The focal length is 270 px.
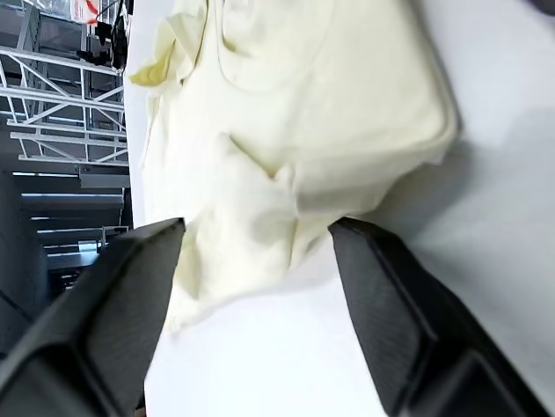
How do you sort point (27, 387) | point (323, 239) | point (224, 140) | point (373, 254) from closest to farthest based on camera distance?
point (27, 387)
point (373, 254)
point (323, 239)
point (224, 140)

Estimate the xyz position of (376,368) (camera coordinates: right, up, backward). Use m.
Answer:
(0.024, -0.039, -0.063)

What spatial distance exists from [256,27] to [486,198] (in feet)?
0.442

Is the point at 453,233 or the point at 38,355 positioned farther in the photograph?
the point at 453,233

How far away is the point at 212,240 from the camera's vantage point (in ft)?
0.531

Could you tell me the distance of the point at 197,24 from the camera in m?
0.226

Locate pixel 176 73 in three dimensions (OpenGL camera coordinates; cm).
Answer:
(-10.0, 13.3, -26.8)

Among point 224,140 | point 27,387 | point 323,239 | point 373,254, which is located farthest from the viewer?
point 224,140

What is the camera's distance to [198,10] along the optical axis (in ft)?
0.748

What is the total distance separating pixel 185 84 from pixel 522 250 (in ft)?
0.879

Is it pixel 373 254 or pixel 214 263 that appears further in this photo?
pixel 214 263

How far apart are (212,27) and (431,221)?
0.185 meters

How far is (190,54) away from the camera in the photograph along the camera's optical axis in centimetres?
23.1

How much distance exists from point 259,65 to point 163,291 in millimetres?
120

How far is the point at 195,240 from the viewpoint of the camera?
0.625 ft

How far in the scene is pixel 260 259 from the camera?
4.27 inches

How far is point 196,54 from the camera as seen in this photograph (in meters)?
0.226

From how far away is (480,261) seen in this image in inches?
2.86

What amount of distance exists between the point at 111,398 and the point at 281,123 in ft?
0.348

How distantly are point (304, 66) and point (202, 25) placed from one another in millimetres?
165

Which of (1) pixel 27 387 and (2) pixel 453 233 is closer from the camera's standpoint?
(1) pixel 27 387

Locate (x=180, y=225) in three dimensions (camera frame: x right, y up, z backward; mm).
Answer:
(-32, -6, -88)

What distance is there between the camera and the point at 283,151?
110mm
